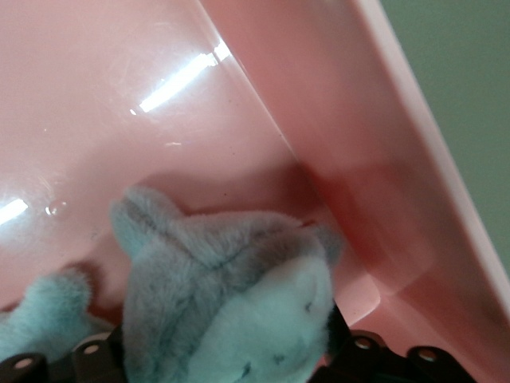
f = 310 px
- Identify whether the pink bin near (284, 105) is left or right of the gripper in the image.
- It's right for the pink bin near (284, 105).
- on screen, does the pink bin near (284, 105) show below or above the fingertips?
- In the picture, the pink bin near (284, 105) is above the fingertips.
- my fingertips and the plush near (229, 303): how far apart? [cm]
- It's 5.0 cm.
